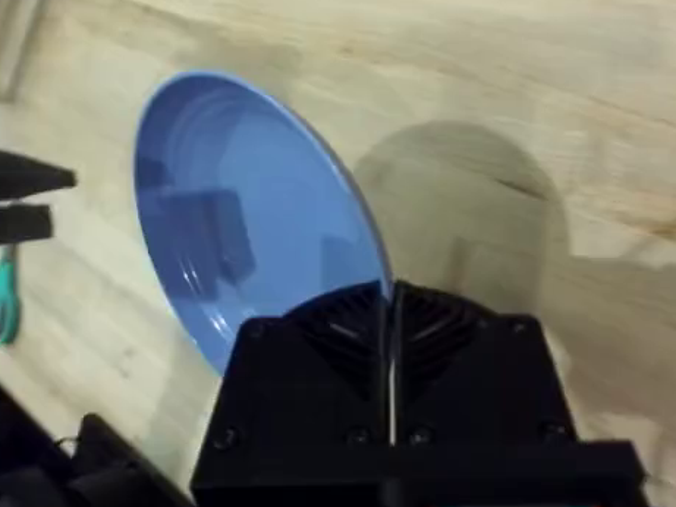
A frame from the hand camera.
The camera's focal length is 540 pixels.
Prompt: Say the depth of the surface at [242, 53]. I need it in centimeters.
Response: 48.4 cm

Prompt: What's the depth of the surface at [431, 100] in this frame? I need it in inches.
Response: 14.9 in

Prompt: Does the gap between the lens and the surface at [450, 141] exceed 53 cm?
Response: nope

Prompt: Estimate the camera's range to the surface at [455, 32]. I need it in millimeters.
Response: 368 mm

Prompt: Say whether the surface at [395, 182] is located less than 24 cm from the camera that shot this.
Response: nope

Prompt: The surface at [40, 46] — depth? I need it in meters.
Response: 0.676 m

